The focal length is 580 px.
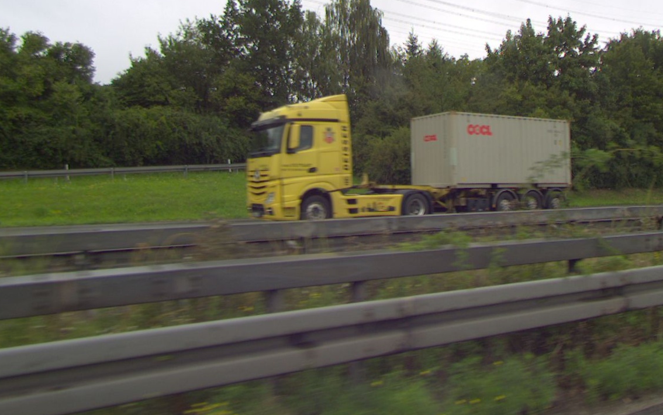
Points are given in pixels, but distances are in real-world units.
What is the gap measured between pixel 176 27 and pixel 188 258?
47103 millimetres

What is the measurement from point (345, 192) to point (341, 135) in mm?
2065

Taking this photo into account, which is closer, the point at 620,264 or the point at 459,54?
the point at 620,264

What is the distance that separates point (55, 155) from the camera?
39.1 meters

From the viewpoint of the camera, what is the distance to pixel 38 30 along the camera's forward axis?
42614 millimetres

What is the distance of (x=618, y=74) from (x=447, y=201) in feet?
109

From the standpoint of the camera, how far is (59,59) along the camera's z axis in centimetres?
4148

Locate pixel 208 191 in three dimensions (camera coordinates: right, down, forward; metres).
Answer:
(-5.88, -0.78, 28.03)

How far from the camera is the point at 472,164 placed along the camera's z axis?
20811 millimetres

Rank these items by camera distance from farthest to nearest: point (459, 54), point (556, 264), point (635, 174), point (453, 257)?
point (459, 54) > point (635, 174) > point (556, 264) > point (453, 257)

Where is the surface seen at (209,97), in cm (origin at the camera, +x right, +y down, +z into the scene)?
(-1003, -870, 4726)

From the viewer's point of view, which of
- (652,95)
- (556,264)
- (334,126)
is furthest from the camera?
(652,95)

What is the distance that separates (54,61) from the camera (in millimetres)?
41171

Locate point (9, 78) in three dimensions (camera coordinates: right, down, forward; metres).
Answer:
(-20.26, -7.86, 36.94)

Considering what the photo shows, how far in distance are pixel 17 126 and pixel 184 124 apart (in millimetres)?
10773

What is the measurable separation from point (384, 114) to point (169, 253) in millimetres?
14280

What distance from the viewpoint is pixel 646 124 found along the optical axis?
40.7 m

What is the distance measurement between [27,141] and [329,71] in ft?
78.7

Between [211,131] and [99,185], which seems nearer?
[99,185]

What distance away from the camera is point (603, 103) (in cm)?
4194

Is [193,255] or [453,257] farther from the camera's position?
[193,255]

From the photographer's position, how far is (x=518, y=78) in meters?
41.5

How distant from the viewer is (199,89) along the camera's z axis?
53407 mm
